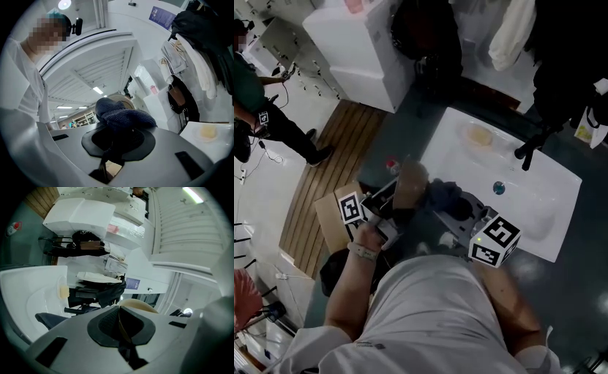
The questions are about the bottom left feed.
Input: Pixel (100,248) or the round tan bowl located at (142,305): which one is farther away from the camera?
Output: pixel (100,248)
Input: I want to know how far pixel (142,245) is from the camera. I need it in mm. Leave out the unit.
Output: 1288
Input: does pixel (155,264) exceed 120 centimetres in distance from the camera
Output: yes
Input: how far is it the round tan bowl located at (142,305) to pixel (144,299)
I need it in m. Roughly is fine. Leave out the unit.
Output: 2.90
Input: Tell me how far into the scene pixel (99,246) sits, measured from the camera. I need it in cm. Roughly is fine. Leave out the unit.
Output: 69
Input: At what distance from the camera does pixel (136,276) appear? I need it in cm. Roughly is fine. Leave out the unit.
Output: 143
